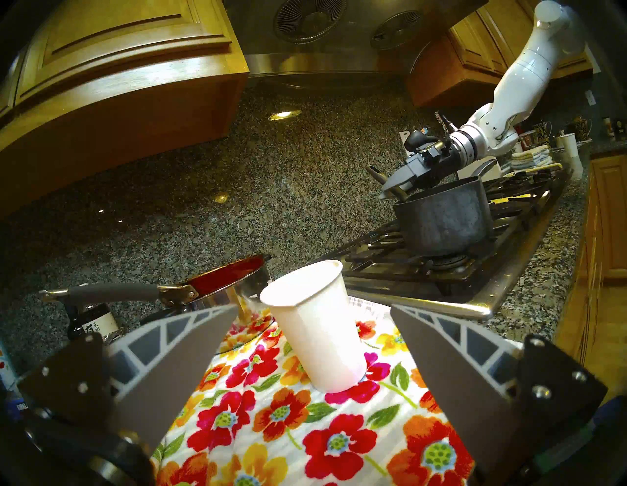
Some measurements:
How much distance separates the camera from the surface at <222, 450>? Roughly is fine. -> Approximately 18 cm
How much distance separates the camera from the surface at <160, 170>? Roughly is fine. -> Approximately 58 cm
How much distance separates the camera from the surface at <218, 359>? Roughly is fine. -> Approximately 36 cm
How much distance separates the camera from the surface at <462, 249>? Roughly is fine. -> Approximately 33 cm
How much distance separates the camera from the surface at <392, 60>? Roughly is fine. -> Approximately 90 cm
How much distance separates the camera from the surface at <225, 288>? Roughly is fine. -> Approximately 36 cm
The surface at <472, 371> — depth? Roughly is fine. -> Approximately 6 cm
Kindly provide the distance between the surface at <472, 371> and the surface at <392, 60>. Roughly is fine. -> Approximately 121 cm
